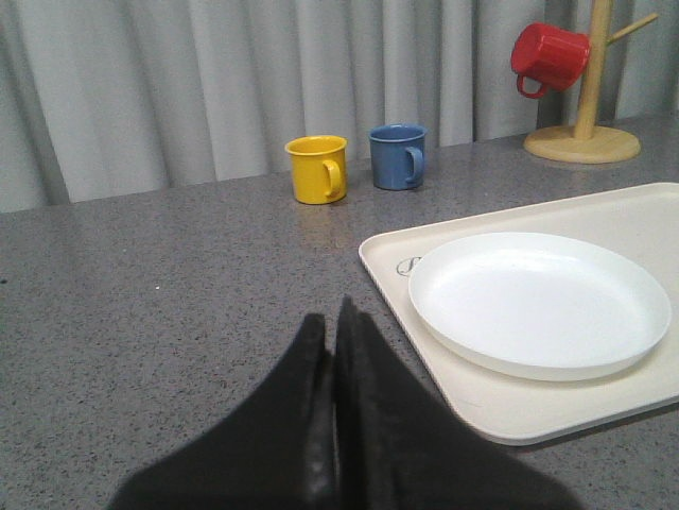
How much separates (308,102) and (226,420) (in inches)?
27.38

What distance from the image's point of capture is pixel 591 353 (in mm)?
353

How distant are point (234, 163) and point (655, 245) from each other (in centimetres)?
52.7

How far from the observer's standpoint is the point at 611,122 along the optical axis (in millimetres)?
857

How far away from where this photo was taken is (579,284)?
42.8cm

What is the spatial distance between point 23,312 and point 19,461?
7.46 inches

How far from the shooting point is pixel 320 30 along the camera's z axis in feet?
2.29

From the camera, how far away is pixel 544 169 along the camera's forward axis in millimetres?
691

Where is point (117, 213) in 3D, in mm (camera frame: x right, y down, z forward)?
(-288, -24, 675)

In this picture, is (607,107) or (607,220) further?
(607,107)

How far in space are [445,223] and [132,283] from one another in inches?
12.39

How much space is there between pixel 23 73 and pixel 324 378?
721mm

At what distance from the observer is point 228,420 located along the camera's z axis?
7.4cm

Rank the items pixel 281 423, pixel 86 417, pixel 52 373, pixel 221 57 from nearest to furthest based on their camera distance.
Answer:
pixel 281 423 → pixel 86 417 → pixel 52 373 → pixel 221 57

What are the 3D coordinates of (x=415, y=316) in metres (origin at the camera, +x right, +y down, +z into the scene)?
(0.059, 0.067, 0.409)

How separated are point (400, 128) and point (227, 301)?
35.2 cm

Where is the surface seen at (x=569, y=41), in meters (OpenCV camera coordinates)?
(0.284, -0.235, 0.652)

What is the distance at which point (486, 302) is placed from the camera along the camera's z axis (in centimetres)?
41.7

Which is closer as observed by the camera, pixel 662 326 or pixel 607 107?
pixel 662 326

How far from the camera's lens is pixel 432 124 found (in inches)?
31.87

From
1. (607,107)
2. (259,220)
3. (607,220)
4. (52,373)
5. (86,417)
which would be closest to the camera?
(86,417)

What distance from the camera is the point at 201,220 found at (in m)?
0.63

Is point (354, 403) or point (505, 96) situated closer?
point (354, 403)
